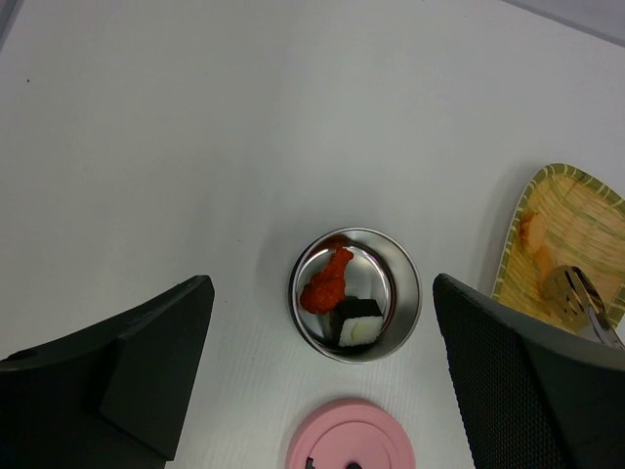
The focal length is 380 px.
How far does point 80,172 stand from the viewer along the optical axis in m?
0.364

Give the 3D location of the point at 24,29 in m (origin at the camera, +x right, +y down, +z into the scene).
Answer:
(-0.294, -0.206, 0.380)

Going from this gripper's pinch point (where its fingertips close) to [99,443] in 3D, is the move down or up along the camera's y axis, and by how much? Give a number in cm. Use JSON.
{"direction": "down", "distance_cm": 2.4}

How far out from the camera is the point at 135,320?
0.098 m

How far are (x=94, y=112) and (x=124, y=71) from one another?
0.176ft

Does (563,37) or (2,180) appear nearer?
(2,180)

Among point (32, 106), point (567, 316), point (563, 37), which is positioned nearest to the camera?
point (32, 106)

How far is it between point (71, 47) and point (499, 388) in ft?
1.553

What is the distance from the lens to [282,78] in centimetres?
42.2

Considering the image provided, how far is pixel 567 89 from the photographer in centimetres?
49.8

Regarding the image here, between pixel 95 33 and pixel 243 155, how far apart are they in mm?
199

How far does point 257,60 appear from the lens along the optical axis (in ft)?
1.378

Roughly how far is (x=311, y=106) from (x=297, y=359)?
0.269m

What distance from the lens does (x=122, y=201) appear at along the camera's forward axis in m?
0.366

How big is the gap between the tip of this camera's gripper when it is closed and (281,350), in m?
0.242

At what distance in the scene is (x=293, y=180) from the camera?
15.86 inches

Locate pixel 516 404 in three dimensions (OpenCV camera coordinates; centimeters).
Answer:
(4.5, 3.8, 8.5)

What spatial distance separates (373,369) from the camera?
0.384m

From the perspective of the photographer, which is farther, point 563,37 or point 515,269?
point 563,37

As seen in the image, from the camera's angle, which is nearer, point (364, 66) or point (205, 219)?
point (205, 219)

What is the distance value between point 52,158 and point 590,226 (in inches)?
23.23

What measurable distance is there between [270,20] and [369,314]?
34.4cm

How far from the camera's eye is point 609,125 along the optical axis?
500 mm

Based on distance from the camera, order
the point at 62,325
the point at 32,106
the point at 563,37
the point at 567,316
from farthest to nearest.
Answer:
the point at 563,37 → the point at 567,316 → the point at 32,106 → the point at 62,325

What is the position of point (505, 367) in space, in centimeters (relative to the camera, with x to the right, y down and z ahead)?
(4.5, 3.1, 9.0)

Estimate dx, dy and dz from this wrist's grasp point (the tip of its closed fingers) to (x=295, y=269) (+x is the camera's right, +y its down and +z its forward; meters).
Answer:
(-0.021, 0.012, 0.201)

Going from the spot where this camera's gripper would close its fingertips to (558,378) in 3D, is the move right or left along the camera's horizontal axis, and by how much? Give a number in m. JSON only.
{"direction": "right", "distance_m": 0.043}
